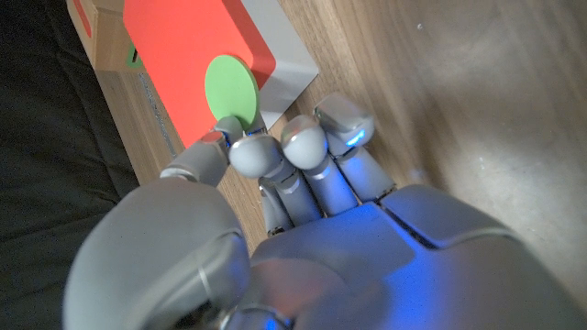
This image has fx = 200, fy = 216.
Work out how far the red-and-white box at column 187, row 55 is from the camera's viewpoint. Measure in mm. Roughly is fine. 165
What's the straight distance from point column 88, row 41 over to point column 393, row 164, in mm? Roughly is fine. 390
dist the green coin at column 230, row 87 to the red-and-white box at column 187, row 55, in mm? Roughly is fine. 74
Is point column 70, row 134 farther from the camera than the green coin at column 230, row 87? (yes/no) yes
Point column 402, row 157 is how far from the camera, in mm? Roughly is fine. 156
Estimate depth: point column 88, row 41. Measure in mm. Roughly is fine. 266
